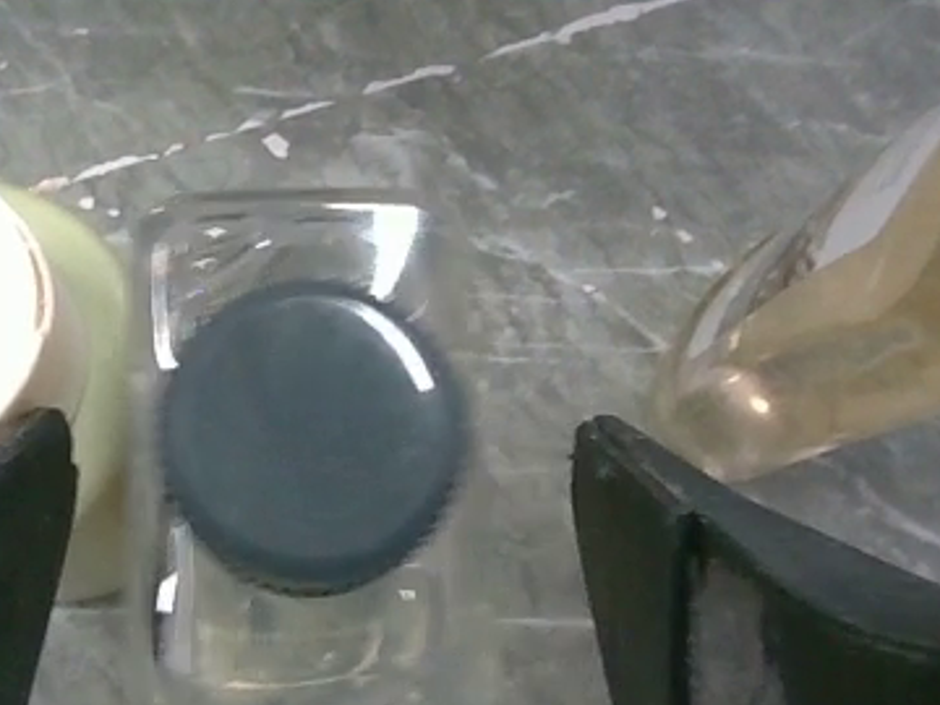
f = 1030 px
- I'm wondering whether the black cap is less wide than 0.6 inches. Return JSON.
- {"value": false}
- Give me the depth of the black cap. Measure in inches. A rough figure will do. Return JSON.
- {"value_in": 4}
